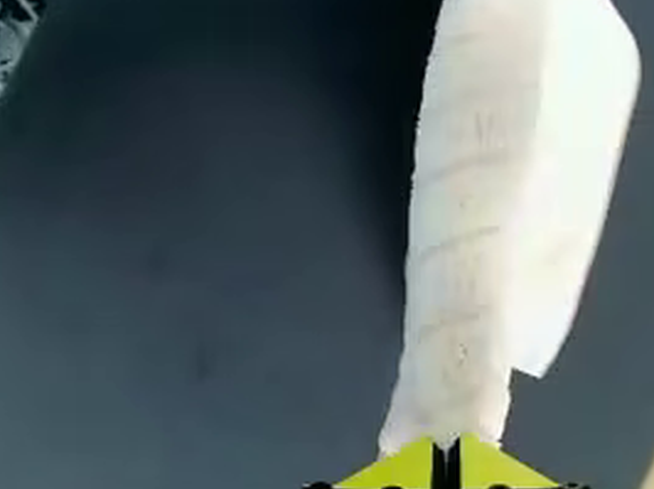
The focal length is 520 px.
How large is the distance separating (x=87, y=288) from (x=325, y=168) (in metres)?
0.22

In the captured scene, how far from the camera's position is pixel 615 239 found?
1.287ft

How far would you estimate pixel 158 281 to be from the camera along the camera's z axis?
39.2 cm

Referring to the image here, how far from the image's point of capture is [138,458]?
1.268 ft

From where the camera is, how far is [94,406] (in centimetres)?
38.9

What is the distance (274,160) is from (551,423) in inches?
12.29

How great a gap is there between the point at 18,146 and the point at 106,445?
263 mm

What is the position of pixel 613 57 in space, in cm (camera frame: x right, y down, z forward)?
(24.8, -17.3, 39.3)

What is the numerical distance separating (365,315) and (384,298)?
0.02 metres

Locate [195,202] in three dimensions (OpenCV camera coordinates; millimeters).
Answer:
(-103, -32, 395)

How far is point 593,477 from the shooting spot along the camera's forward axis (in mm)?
383

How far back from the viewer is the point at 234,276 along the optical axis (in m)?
0.39

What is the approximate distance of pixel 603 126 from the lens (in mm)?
391

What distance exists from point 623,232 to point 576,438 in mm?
187

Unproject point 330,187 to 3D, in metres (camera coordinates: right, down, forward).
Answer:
(0.002, -0.043, 0.394)

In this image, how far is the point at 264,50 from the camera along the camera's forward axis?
0.40 m

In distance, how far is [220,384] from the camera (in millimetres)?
389

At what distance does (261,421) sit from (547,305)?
0.24 meters
